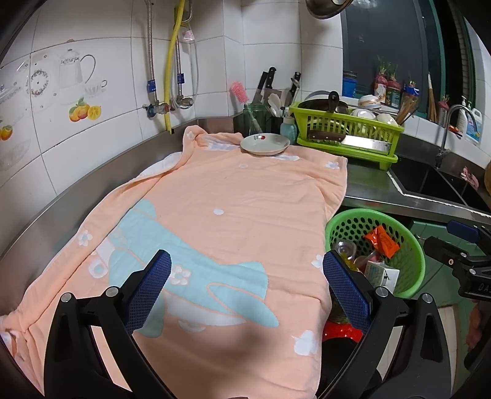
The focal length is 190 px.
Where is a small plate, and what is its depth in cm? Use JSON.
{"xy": [264, 144], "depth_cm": 70.6}
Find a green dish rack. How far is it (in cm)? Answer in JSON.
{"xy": [309, 119], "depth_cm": 56.9}
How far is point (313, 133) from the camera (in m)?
0.566
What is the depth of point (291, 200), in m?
0.415
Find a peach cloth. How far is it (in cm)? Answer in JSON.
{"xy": [239, 209], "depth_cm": 40.1}
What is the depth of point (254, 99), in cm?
86.0
